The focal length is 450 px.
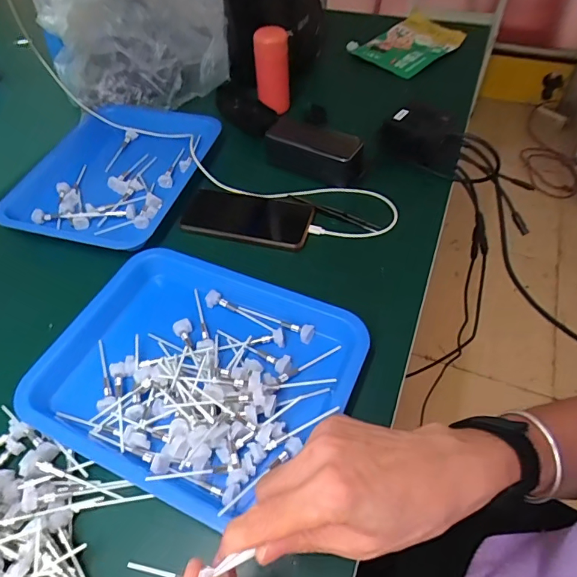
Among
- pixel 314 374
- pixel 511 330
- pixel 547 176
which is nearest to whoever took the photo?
pixel 314 374

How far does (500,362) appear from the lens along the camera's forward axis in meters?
1.387

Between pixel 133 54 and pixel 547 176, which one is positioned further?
pixel 547 176

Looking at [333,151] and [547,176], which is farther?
[547,176]

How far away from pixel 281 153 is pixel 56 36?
0.478 meters

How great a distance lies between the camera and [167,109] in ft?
2.341

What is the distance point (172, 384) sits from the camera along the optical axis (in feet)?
1.300

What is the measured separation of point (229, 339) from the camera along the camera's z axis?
1.512ft

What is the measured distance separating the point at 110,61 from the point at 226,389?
63.0 cm

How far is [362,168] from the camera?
597 millimetres

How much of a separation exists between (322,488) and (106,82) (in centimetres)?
72.9

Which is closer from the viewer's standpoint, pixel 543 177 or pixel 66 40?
pixel 66 40

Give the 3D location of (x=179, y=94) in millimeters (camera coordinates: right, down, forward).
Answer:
(-182, -323, 738)

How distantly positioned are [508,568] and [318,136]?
20.92 inches

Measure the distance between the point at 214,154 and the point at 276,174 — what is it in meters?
0.129

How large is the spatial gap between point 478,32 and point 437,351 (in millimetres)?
925

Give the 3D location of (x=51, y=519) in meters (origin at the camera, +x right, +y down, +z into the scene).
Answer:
(-0.189, 0.184, 0.353)

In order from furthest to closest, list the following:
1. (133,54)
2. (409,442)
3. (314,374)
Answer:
(133,54), (314,374), (409,442)

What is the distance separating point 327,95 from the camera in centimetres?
90.2

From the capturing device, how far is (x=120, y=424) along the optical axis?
403 millimetres

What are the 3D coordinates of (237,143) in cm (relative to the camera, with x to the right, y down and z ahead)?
(-8.0, -22.7, 69.9)

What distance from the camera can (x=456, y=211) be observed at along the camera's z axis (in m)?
1.608

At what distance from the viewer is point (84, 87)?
75.1 cm
